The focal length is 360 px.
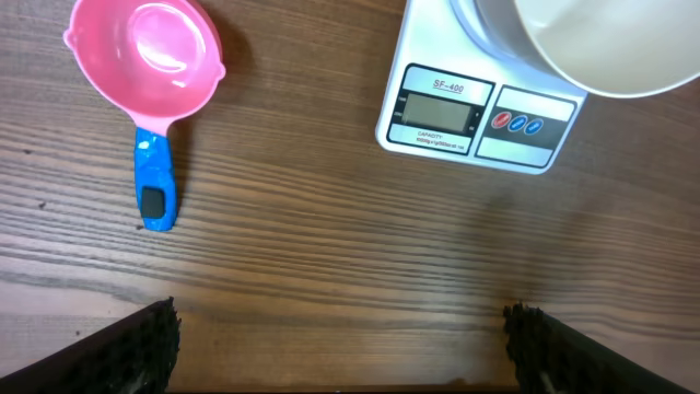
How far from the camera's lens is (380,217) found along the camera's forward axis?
297 mm

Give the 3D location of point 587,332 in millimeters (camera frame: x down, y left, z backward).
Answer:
(154, -272, -403)

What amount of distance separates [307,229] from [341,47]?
0.457 feet

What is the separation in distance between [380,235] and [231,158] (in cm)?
13.5

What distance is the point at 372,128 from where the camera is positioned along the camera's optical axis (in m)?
0.27

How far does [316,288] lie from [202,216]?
0.11 meters

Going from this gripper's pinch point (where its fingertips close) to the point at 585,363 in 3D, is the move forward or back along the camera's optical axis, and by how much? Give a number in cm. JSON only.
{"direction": "back", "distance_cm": 2.7}

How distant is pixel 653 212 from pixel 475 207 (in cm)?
20.0

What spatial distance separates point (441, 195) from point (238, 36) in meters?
0.19

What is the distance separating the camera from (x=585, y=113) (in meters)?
0.30

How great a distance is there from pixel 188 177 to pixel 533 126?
0.26 m

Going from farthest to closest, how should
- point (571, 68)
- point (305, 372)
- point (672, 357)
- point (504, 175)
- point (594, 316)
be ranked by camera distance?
point (672, 357) → point (594, 316) → point (305, 372) → point (504, 175) → point (571, 68)

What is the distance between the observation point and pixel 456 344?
36.9 centimetres

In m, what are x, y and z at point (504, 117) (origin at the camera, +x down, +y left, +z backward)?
(-0.059, -0.114, -0.262)

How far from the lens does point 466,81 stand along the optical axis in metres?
0.24

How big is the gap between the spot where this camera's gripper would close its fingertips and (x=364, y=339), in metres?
0.27

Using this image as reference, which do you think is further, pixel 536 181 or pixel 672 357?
pixel 672 357

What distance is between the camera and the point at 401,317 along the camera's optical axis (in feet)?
1.12

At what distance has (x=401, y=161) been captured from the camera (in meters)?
0.28

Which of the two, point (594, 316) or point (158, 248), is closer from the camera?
point (158, 248)

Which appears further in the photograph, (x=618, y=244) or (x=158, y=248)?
(x=618, y=244)

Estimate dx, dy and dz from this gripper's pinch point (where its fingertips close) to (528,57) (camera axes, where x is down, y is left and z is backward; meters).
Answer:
(-0.106, -0.092, -0.086)

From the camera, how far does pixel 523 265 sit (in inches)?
13.63

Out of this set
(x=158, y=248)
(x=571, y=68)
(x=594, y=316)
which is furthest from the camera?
(x=594, y=316)

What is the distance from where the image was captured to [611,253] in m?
0.36

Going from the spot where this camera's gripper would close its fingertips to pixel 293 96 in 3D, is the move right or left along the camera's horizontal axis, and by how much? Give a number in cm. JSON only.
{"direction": "left", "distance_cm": 3.9}

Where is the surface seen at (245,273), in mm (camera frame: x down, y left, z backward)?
(62, 87, -293)
